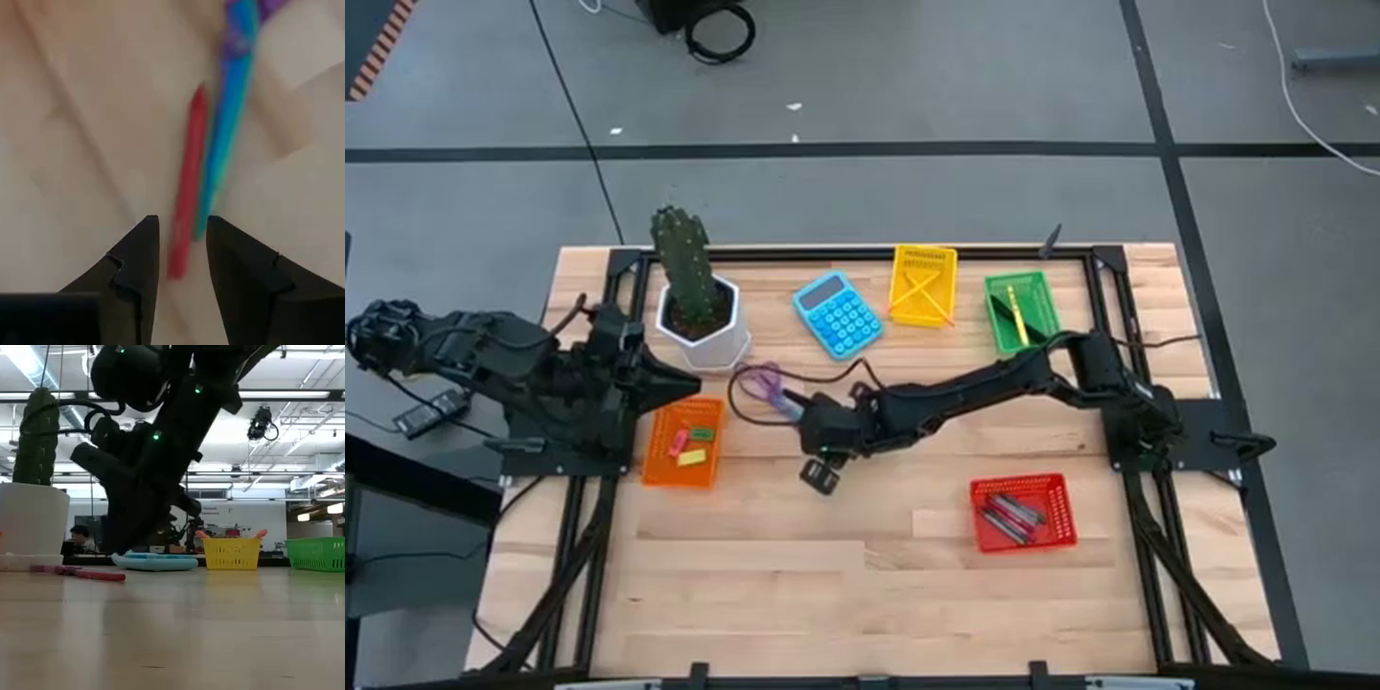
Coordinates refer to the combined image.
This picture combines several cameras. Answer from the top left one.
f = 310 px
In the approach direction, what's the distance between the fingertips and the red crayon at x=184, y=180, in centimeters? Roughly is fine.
3 centimeters
